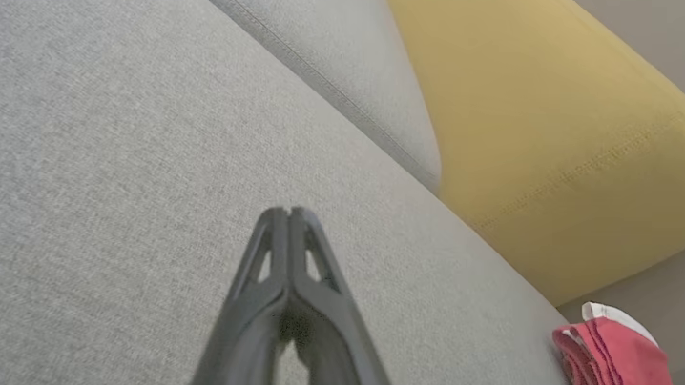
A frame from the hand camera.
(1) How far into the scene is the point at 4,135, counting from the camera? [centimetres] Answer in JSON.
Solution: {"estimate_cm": 16.2}
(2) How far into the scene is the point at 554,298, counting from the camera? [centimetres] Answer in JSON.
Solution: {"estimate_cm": 88.3}
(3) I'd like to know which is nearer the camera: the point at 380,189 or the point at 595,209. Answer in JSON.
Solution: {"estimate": "point at 380,189"}
